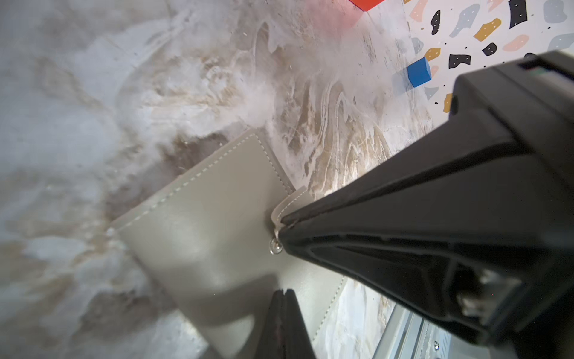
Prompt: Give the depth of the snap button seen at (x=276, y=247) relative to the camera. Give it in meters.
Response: 0.100

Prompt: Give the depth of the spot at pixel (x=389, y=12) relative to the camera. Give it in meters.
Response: 0.375

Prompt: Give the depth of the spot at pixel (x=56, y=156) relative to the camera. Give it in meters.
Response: 0.067

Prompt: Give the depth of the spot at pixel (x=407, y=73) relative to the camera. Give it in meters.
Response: 0.392

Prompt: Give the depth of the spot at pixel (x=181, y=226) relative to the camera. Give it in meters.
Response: 0.076

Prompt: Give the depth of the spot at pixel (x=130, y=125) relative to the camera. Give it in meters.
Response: 0.082

